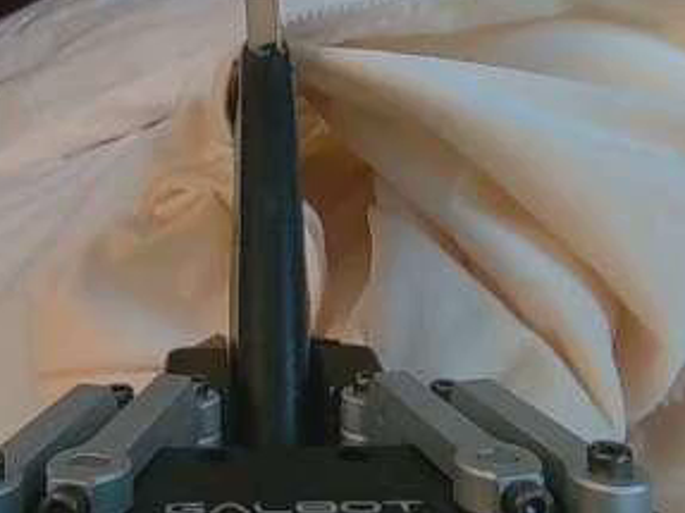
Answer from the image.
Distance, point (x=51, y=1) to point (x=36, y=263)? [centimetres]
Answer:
135.7 cm
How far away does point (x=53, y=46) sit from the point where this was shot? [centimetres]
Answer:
99.1 cm
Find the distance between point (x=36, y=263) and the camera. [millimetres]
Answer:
547 mm
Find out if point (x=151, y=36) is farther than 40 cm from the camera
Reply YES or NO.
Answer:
YES
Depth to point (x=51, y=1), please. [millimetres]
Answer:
1747 mm
